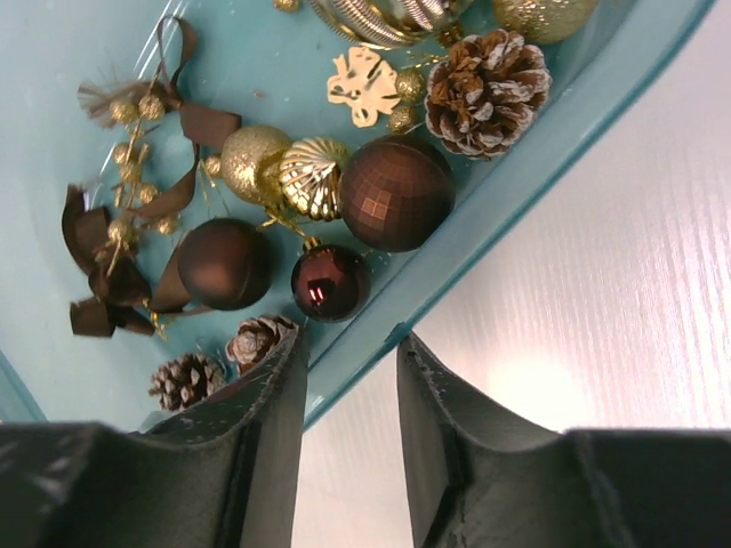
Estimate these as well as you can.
The small dark red bauble at (329,282) closer than 45 centimetres to the lens? Answer in JSON.
Answer:
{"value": true}
depth check: point (221,56) vs point (591,383), which is farther
Answer in JSON.
Answer:
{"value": "point (221,56)"}
Can you tell how far point (87,88) is from the camera, in centimetres? Answer in JSON.
Answer:
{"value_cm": 29.2}
the camera and point (305,282) more than 30 centimetres apart? Answer in JSON.
Answer:
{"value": false}
depth of point (420,202)
(Unit: centimetres) Answer in JSON.
Answer:
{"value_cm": 16.3}
Give me the direct distance from the small dark red bauble at (329,282) to point (440,429). (Unit: centimetres) Answer in JSON.
Answer:
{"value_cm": 12.5}
